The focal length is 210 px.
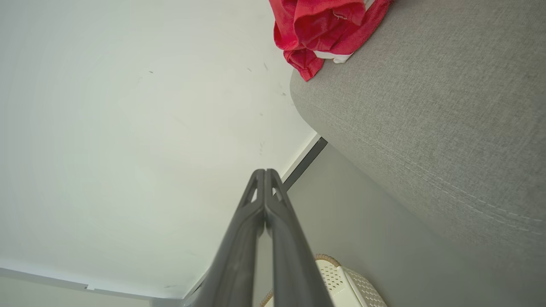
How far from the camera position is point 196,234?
866 millimetres

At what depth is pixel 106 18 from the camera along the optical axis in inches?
17.91

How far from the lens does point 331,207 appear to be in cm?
65.7

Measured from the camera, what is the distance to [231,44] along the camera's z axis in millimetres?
545

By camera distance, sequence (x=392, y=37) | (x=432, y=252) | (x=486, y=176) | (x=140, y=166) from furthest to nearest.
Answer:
(x=140, y=166) > (x=432, y=252) > (x=392, y=37) > (x=486, y=176)

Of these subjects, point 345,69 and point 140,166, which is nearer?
point 345,69

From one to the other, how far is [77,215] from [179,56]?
0.660 metres

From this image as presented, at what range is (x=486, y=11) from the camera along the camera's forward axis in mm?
149

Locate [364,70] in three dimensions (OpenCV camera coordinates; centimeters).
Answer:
(11.4, -12.3, 25.3)

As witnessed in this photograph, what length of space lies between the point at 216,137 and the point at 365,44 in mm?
511

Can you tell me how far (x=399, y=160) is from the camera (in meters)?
0.210

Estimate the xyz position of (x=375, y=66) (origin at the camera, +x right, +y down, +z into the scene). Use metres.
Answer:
(0.121, -0.122, 0.241)

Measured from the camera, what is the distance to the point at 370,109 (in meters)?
0.237

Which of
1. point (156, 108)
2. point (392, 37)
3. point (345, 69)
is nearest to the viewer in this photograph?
point (392, 37)

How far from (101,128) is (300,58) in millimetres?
592

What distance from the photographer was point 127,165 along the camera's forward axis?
2.138 ft

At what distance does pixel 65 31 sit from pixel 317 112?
611 mm

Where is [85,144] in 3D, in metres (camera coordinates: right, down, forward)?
(-0.551, -0.073, 0.588)

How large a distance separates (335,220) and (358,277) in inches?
8.26

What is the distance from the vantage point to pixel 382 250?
0.486 meters

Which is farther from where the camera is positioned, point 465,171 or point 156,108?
point 156,108

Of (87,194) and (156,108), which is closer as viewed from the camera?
(156,108)

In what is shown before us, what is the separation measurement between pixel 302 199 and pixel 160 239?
60.1 centimetres
